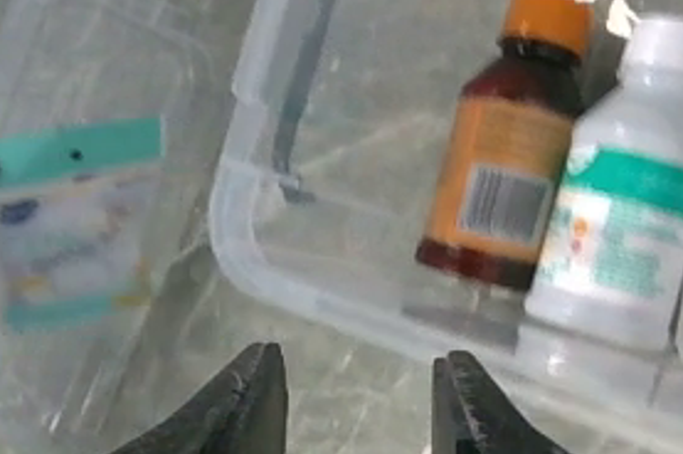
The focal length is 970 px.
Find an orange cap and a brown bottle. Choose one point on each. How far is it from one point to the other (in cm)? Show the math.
Orange cap: at (543, 16), depth ≈ 31.9 cm
Brown bottle: at (516, 109), depth ≈ 31.1 cm
Offset in the image plane ≈ 3.3 cm
Depth offset = 31.9 − 31.1 = 0.8 cm
Distance = √(offset in the image plane² + depth offset²) = √(3.3² + 0.8²) = 3.4 cm
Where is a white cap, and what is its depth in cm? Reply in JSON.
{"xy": [664, 45], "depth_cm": 29.3}
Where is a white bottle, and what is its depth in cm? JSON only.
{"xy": [642, 151], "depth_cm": 28.5}
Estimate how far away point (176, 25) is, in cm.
47.6
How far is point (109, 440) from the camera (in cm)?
46.3
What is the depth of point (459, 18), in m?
0.383
